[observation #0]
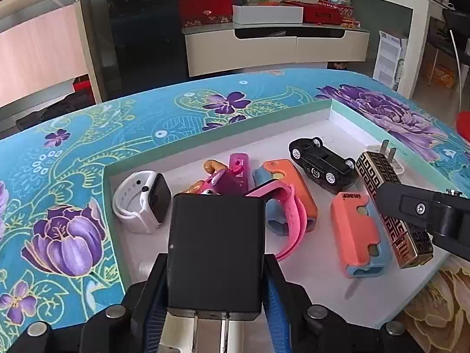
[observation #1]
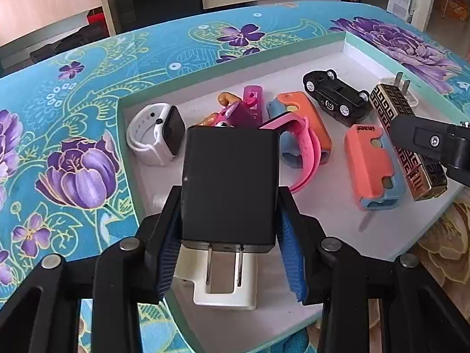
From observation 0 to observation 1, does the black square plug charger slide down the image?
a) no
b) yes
a) no

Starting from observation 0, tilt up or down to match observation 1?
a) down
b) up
a) down

